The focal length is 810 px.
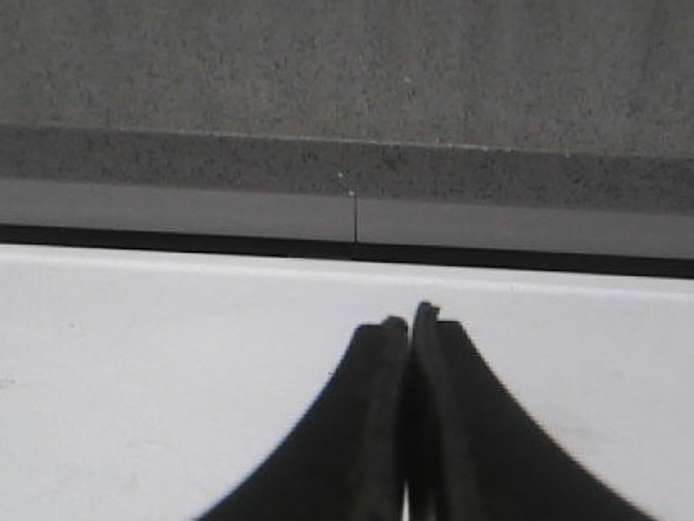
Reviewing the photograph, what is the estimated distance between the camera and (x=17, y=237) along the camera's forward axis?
0.574m

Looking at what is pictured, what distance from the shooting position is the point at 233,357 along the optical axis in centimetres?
48.7

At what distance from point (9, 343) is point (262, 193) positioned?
0.170m

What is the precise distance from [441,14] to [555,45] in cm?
9.6

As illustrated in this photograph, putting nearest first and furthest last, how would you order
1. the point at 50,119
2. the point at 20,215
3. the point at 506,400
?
the point at 506,400 → the point at 50,119 → the point at 20,215

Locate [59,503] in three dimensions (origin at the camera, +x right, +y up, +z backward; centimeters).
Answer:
(-13.7, -11.6, -41.9)

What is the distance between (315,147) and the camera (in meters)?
0.488

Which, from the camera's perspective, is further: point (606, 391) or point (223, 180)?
point (223, 180)

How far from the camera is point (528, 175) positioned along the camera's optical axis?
1.580ft

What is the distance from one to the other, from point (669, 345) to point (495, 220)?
129mm

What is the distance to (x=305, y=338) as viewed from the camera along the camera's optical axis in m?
0.497

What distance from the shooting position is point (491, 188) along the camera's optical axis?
491 millimetres

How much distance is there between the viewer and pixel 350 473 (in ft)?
0.266

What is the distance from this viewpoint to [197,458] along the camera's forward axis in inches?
17.14

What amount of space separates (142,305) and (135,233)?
0.072 metres

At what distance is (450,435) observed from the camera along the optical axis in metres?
0.088

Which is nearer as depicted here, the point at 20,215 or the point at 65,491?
the point at 65,491

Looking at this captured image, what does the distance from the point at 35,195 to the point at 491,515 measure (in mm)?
524

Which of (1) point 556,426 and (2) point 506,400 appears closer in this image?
(2) point 506,400

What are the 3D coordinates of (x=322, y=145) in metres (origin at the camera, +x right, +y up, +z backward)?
(-0.015, 0.069, -0.487)

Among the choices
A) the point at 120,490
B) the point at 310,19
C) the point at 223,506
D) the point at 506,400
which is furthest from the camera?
the point at 310,19

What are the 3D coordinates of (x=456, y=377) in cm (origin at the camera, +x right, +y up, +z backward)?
(1.4, -1.5, -10.3)

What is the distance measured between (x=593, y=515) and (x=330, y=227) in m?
0.475
